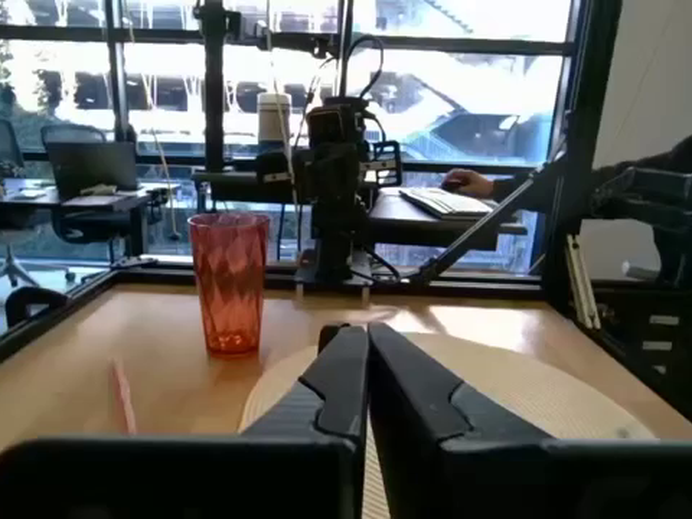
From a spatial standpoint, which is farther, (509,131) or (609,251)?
(509,131)

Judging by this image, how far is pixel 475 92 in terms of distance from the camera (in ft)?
10.677

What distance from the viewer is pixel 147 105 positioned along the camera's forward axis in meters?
3.146

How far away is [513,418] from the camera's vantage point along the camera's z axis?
65 mm

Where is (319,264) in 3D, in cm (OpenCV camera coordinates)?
(-4.6, 0.8, 77.3)

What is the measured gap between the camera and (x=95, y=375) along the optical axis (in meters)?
0.475

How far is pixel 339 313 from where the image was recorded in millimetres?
689

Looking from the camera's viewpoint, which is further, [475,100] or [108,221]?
[475,100]

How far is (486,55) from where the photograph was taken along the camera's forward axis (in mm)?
3194

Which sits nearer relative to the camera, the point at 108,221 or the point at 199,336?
the point at 199,336

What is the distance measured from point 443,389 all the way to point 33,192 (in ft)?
8.992

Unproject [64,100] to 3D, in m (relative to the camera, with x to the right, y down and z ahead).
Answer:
(-1.963, -1.109, 3.116)

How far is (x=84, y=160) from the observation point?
230.9cm

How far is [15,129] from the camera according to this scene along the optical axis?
3149 millimetres

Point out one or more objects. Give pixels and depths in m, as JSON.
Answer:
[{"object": "table", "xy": [632, 381], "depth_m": 0.546}, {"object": "cup", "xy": [229, 281], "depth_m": 0.509}]

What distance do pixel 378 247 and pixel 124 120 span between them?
9.129 feet

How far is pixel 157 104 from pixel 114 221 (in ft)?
3.681

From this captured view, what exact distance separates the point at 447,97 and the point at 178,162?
1.931 m
